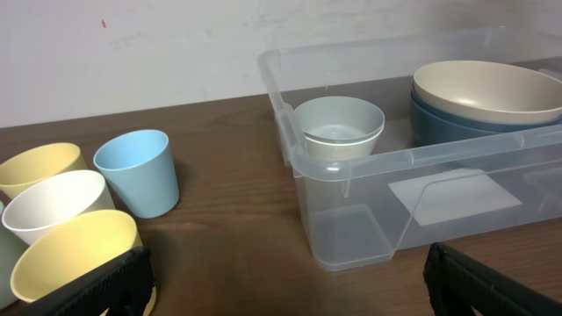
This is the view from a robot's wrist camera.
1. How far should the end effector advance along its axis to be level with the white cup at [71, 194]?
16.7 cm in the pointing direction.
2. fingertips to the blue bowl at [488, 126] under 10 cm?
no
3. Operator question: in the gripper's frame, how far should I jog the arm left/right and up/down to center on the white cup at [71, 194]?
The sideways and vertical offset from the gripper's axis to the white cup at [71, 194] is 21.2 cm left and 8.5 cm down.
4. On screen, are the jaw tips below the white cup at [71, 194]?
Yes.
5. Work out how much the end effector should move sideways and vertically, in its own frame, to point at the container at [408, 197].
The in-plane displacement from the gripper axis to the container at [408, 197] amounts to 9.6 cm right and 4.8 cm down.
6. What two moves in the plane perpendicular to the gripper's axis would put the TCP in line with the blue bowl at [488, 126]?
The alignment correction needed for the blue bowl at [488, 126] in the end effector's frame is 22.0 cm right and 3.0 cm down.
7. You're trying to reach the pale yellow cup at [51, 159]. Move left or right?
Left, judging by the image.
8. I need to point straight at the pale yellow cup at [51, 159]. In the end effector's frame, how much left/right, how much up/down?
The gripper should go 26.3 cm left and 7.0 cm down.
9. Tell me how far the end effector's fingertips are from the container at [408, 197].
Distance is 15.4 cm.
